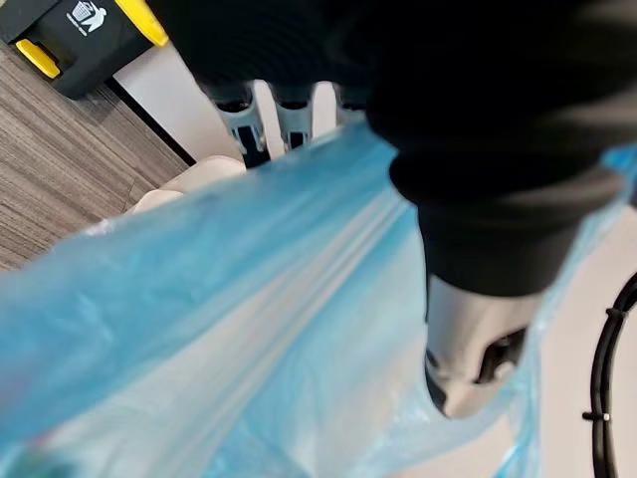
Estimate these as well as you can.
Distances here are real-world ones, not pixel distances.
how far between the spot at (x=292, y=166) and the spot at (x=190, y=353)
roughly 125 mm
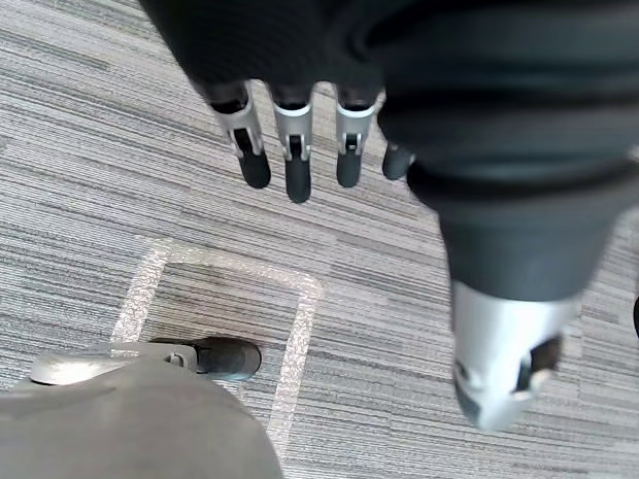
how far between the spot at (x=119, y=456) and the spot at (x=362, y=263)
roughly 511 mm
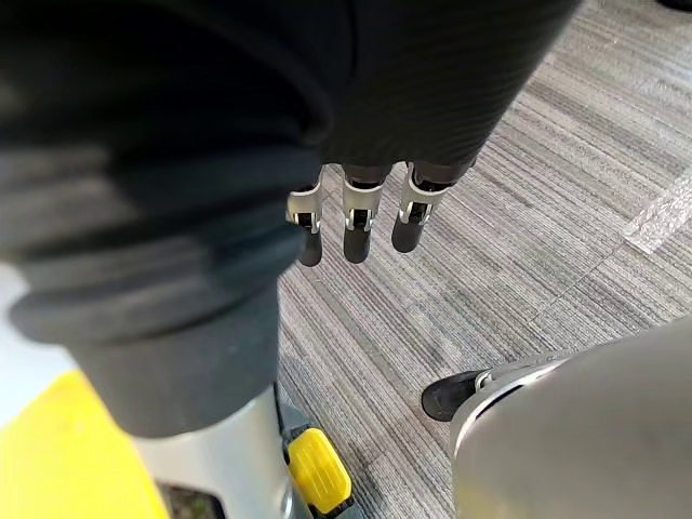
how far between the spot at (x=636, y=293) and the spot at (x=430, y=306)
roughly 302 mm
